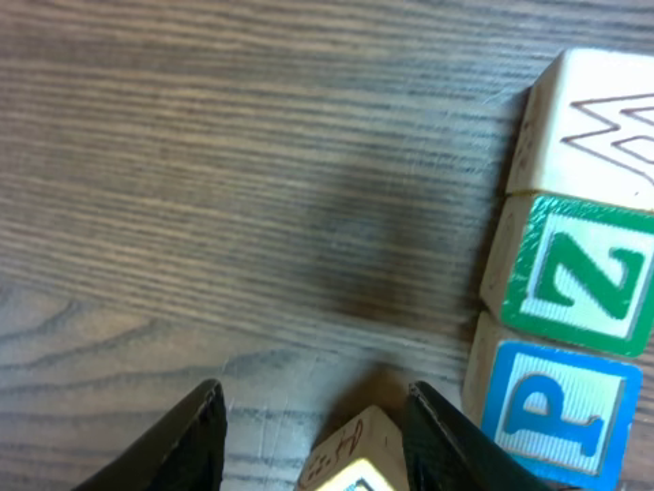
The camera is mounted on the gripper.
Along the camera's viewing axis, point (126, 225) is 149 mm out.
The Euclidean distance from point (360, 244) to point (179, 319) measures 67 mm.
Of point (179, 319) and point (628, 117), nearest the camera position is point (628, 117).
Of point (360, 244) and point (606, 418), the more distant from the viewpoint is point (360, 244).
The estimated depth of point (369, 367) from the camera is 137 mm.
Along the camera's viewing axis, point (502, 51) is 123 mm out.
